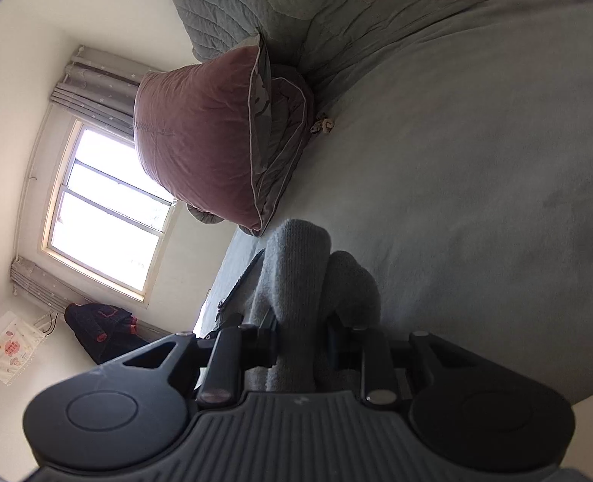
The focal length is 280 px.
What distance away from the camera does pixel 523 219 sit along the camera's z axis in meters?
0.12

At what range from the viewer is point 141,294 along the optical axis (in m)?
2.47

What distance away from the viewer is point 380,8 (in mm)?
328

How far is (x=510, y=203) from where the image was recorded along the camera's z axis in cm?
13.0

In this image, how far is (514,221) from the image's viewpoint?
0.412 feet

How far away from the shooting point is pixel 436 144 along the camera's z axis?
0.22 metres

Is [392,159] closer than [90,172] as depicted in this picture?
Yes

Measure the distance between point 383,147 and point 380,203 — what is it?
7.8 centimetres

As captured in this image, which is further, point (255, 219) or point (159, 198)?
point (159, 198)

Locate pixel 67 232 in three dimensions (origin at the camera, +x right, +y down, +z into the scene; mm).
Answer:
(-2307, -95, 2164)

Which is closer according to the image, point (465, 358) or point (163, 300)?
point (465, 358)

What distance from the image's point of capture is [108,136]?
6.766 feet

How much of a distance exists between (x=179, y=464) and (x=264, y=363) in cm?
6.0

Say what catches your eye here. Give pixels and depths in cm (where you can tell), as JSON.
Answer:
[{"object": "dark garment", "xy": [99, 328], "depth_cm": 198.8}, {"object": "pillow", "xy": [194, 146], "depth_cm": 54.9}, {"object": "window", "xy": [107, 214]}]

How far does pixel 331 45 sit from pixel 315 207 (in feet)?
1.29

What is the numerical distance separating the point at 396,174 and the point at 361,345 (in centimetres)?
21.8

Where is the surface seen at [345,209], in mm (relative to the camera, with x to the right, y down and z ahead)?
(60, -38, 340)

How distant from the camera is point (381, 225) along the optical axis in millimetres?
260
